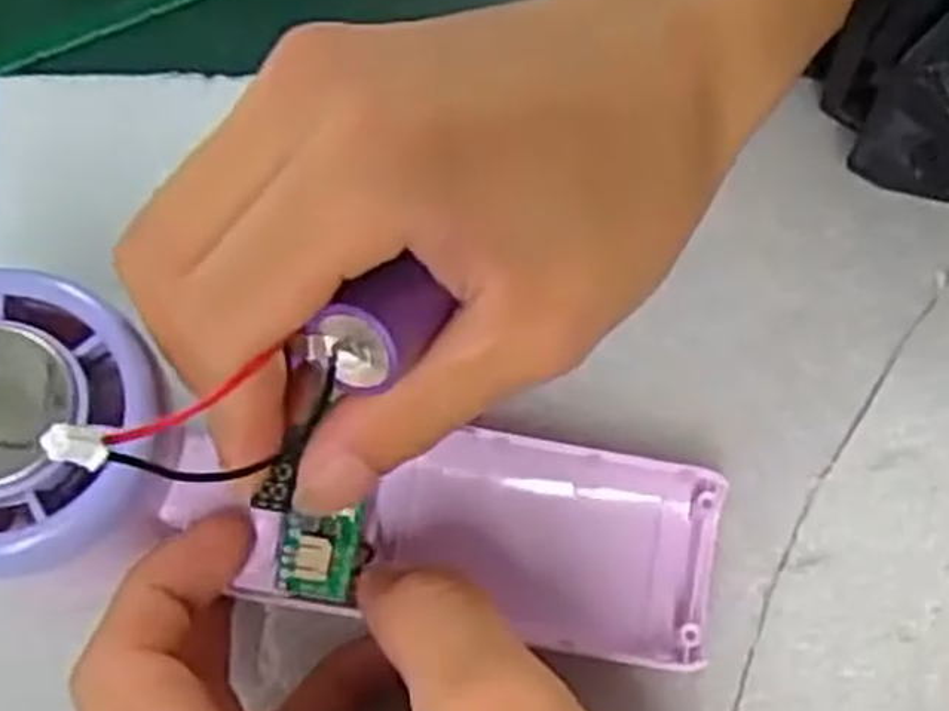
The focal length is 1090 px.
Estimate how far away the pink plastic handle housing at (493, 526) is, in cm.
22.8
